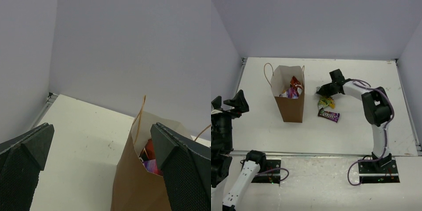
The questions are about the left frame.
1. If I wanted my jaws lined up with the bag @ (137, 185), how far would I slide sideways?
67mm right
2. Measured only along the gripper's pointing direction, how far away from the fingertips is the bag @ (137, 185)?
~33mm
